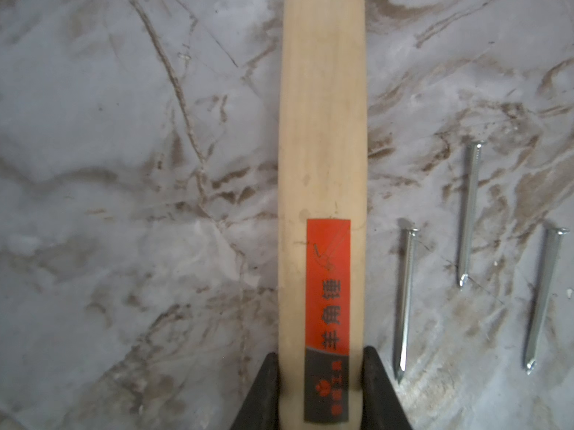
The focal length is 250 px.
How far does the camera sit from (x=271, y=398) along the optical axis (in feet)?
0.237

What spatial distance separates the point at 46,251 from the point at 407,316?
14.4cm

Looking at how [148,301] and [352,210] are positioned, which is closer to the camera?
[352,210]

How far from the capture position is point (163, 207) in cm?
10.3

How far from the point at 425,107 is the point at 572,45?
0.267 ft

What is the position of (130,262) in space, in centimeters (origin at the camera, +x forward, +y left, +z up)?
(10.1, 6.0, -1.8)

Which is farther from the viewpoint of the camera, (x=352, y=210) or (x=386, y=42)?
(x=386, y=42)

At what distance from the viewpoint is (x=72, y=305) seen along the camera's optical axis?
99mm

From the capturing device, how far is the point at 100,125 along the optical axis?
107mm

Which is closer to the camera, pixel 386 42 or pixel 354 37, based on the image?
pixel 354 37

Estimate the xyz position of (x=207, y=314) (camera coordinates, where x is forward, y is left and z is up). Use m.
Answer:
(0.099, 0.031, -0.037)

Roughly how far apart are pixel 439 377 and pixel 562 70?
14.6 cm

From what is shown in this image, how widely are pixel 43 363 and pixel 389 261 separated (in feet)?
0.449

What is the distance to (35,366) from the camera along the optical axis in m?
0.097

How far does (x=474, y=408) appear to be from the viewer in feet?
0.307

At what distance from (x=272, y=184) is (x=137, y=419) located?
98 mm

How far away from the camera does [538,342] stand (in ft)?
0.316

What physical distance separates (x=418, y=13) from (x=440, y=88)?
34 millimetres

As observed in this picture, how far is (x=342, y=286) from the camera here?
0.243ft

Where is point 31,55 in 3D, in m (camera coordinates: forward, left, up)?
(0.110, 0.100, 0.059)

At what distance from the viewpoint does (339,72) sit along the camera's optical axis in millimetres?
85
